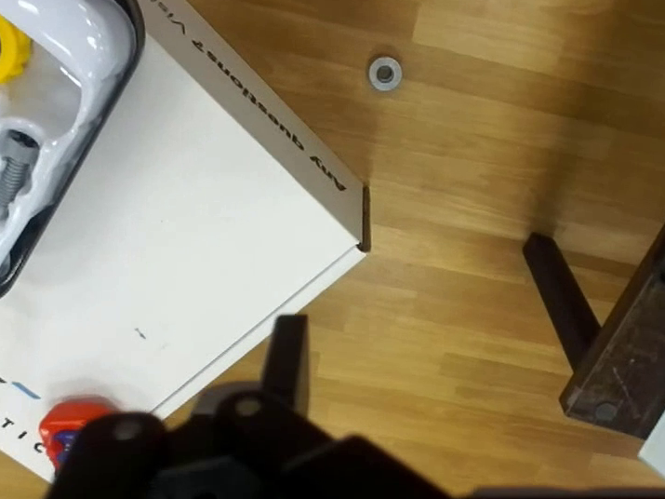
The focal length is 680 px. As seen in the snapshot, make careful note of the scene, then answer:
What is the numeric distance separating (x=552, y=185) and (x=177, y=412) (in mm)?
367

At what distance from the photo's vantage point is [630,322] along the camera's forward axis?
0.36 metres

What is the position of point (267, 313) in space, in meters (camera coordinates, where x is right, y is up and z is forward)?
(-0.046, -0.045, 0.485)

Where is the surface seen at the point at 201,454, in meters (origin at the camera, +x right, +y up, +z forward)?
(-0.021, -0.034, 0.113)

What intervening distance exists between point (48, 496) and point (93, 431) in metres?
0.01

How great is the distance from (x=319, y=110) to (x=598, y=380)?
11.32 inches

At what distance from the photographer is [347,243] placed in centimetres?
45.2

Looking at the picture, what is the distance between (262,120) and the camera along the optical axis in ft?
1.51

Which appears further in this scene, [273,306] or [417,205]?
[417,205]

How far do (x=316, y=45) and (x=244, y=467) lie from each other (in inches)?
17.46

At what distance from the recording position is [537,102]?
51.8cm

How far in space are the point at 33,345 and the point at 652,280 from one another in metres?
0.42

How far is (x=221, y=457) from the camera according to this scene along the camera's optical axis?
111 millimetres

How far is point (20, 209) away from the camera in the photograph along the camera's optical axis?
1.305ft

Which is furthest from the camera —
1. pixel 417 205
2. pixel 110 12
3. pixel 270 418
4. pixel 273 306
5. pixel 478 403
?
pixel 478 403

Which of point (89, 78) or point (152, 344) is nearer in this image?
point (89, 78)

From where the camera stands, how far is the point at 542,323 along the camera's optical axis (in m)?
0.61

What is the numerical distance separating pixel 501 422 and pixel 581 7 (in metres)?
0.39

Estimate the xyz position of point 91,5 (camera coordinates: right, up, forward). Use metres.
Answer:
(-0.119, 0.121, 0.348)

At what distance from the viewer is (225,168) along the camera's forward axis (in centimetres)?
43.5

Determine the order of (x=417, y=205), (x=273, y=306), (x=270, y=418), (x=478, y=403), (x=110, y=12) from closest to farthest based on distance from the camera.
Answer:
(x=270, y=418)
(x=110, y=12)
(x=273, y=306)
(x=417, y=205)
(x=478, y=403)

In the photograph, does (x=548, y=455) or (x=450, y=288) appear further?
(x=548, y=455)

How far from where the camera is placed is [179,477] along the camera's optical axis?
11.1 cm
